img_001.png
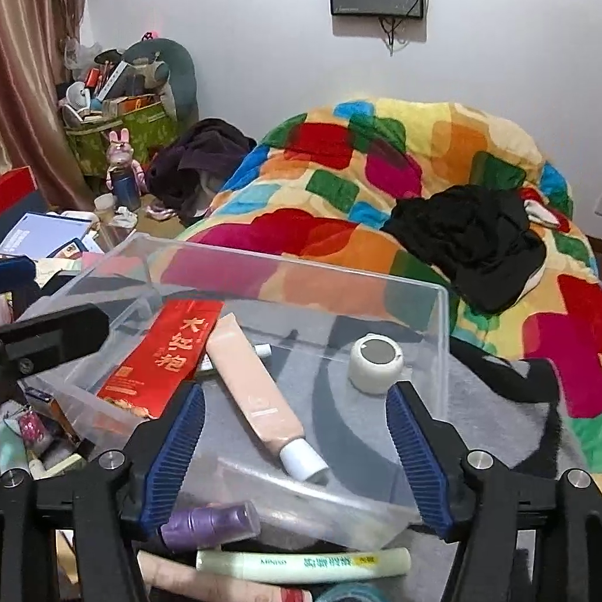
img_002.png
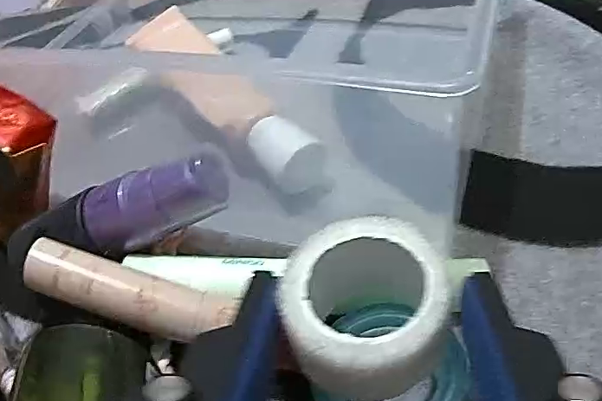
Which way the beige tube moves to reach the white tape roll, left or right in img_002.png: right.
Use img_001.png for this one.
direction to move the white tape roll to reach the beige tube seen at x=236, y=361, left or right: left
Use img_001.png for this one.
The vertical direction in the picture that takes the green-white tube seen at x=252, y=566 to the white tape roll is up.
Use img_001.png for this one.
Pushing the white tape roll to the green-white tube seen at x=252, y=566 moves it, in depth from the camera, closer
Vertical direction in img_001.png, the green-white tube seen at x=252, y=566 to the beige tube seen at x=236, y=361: up.
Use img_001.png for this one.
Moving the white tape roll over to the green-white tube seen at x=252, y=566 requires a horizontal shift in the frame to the left.
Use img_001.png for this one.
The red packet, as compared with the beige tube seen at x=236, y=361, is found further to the left in the image.
